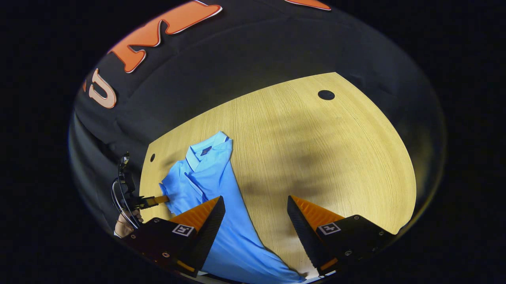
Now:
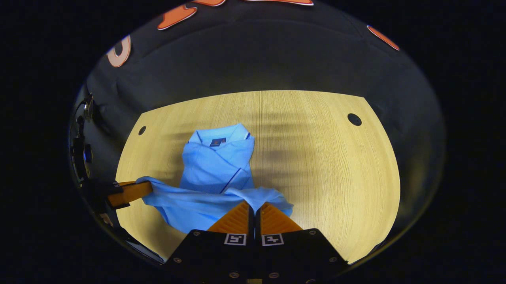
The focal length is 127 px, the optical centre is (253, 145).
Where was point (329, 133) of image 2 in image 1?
[299, 116]
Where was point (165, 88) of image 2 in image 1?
[158, 118]
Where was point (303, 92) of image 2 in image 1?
[271, 86]
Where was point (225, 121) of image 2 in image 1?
[210, 132]
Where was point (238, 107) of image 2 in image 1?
[219, 118]
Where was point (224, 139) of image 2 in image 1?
[211, 147]
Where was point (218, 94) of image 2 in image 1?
[202, 112]
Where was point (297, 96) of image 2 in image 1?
[266, 93]
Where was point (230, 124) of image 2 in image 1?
[214, 133]
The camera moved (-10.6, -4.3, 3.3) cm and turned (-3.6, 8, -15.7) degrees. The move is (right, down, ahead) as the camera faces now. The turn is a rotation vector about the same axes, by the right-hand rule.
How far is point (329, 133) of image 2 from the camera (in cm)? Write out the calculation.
Same point in image 1: (299, 116)
Lens distortion: too large to triangulate
Depth ≈ 30.3 cm
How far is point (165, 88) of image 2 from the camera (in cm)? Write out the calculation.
Same point in image 1: (158, 118)
Lens distortion: too large to triangulate
Depth ≈ 34.4 cm
